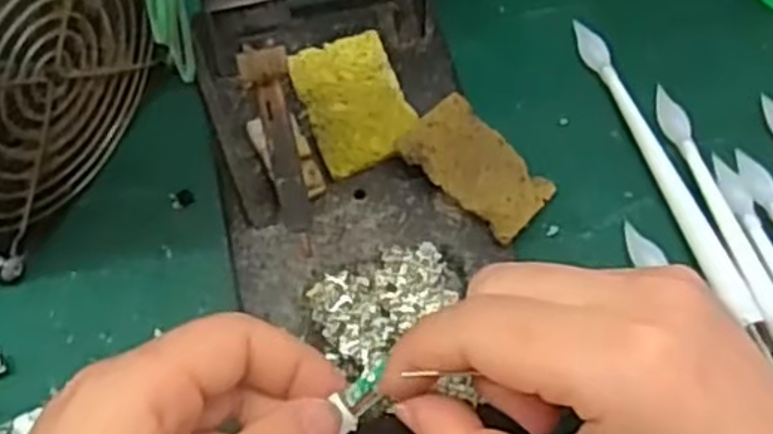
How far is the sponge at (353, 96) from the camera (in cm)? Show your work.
Edges: (327, 42), (377, 165)
True size ~ 5.2 cm
Size in the image = sqrt((377 - 327)**2 + (165 - 42)**2) = 133 px
Focal length ~ 910 px
Depth = focal length * true size / size in the image = 910 * 5.2 / 133 = 35.6 cm
